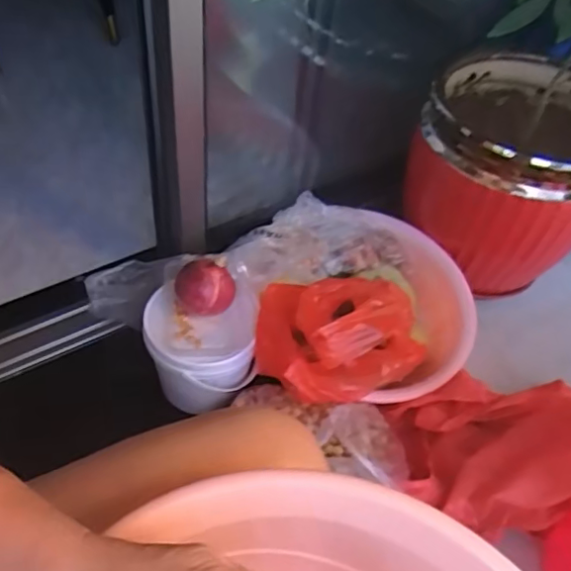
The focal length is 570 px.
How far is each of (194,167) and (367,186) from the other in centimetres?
46.7

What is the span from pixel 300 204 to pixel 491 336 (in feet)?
1.265

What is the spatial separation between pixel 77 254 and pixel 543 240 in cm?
80.0

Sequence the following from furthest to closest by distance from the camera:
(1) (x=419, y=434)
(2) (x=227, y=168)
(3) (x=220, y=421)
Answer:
(2) (x=227, y=168), (1) (x=419, y=434), (3) (x=220, y=421)

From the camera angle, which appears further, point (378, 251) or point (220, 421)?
point (378, 251)

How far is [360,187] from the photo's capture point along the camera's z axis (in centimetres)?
129.5

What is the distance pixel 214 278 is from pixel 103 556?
1.661ft

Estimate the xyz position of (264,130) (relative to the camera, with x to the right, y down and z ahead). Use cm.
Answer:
(-4.5, -31.1, 115.3)

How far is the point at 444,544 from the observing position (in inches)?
12.64

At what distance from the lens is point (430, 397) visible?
80.2 centimetres

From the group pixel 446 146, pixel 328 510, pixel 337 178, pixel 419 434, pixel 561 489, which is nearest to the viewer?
pixel 328 510

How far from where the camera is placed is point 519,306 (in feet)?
3.486

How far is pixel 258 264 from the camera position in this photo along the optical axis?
84.3 cm

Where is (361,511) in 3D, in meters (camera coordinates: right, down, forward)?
(0.043, 0.129, 0.332)

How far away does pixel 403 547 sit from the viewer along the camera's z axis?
1.098ft

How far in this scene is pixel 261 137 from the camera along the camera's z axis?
3.750ft

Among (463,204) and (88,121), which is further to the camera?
(88,121)

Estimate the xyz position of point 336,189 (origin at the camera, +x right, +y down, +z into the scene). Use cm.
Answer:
(11.0, -21.3, 129.4)

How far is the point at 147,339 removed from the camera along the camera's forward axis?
75.6cm

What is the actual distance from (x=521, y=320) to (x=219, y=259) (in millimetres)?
582

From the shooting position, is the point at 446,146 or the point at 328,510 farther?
the point at 446,146

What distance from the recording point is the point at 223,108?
4.116 ft

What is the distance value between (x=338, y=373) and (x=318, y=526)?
39.3 cm
